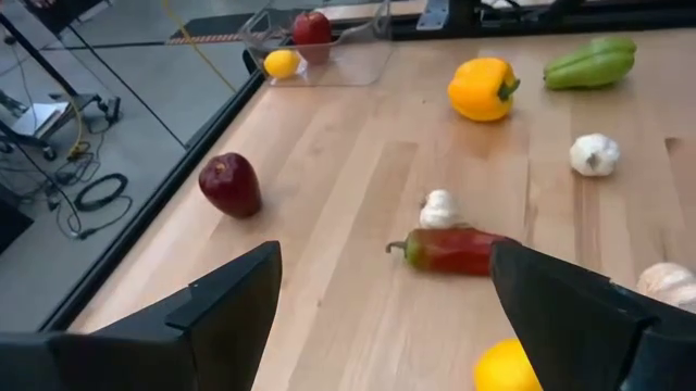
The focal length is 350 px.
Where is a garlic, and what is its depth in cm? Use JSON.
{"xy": [595, 153], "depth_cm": 37.0}
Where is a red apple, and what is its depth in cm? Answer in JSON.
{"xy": [228, 183], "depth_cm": 42.3}
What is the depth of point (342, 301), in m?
0.37
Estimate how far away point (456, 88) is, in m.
0.47
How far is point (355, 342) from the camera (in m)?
0.34
